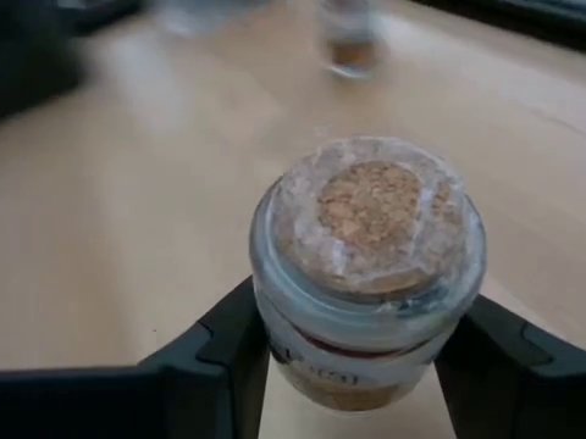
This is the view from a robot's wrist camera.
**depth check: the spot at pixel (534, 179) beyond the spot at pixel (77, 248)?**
No

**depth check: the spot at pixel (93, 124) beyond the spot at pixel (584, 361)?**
Yes

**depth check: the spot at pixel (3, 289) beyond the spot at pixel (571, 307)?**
Yes

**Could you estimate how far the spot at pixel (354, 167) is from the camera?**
6.6 cm

